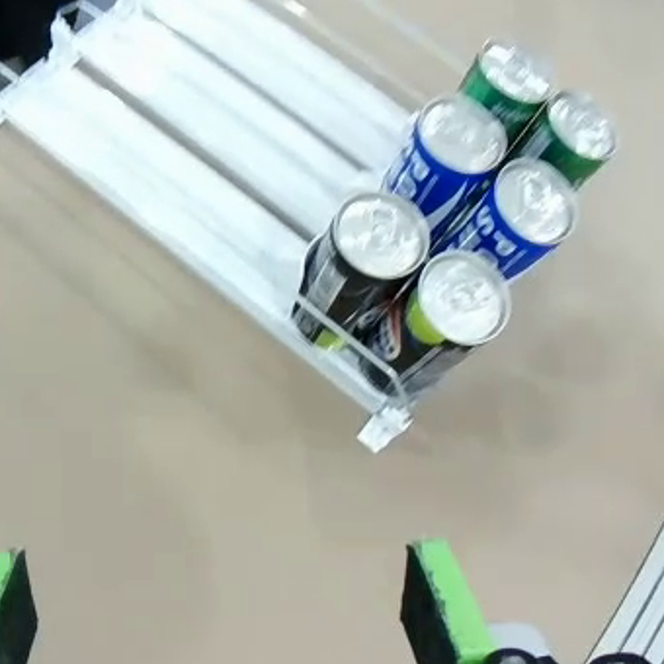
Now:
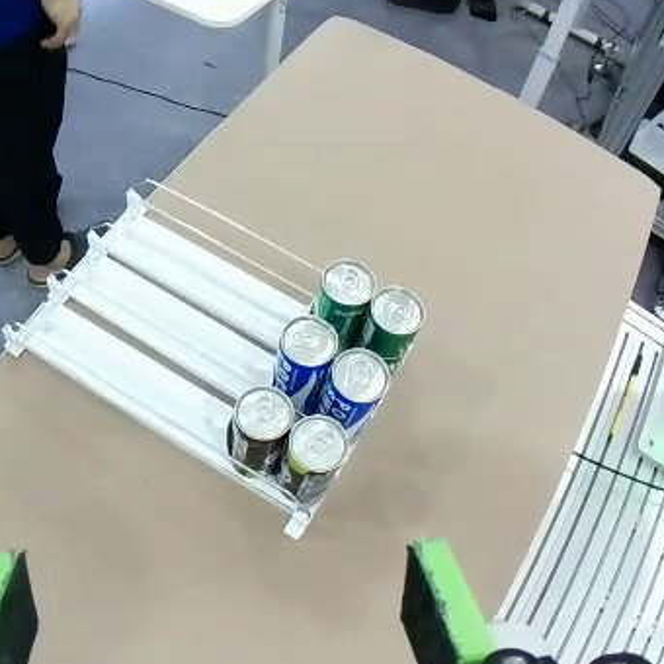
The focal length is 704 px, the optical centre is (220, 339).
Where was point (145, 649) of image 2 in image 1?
[129, 593]
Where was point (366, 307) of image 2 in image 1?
[538, 109]
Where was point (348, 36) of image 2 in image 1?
out of view
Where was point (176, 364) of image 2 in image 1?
[227, 169]
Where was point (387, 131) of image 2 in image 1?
out of view
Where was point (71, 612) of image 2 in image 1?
[20, 520]
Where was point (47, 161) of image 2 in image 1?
out of view
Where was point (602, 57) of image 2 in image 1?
out of view
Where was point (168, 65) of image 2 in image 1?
out of view
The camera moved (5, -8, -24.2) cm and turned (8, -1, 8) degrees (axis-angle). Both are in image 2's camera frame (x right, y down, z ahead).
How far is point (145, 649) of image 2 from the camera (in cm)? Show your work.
Same point in image 1: (129, 593)
Lens distortion: too large to triangulate
Depth by eye ≈ 62.3 cm
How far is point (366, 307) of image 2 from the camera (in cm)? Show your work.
Same point in image 1: (538, 109)
Lens distortion: too large to triangulate
Depth by eye ≈ 65.0 cm
